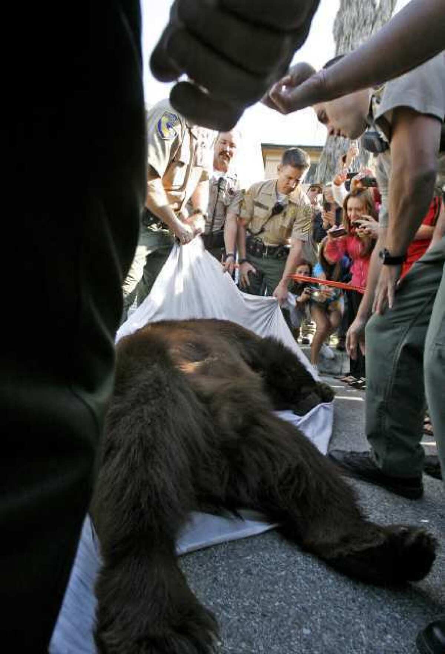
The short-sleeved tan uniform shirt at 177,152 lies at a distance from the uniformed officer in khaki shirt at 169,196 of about 31 centimetres.
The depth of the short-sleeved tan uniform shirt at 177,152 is 403 centimetres.
